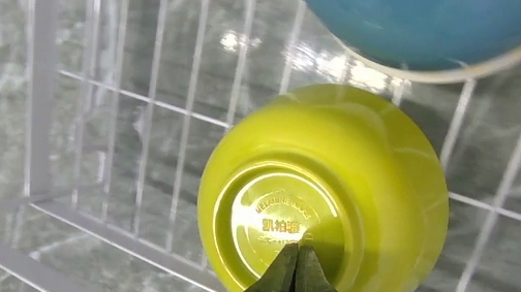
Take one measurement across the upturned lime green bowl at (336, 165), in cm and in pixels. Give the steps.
Actual span ≈ 10.2 cm
Opposite edges: (201, 175), (448, 217)
Apparent span = √((448 - 201)² + (217 - 175)²) = 251 px
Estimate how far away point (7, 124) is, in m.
0.345
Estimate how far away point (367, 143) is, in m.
0.144
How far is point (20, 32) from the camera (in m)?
0.315
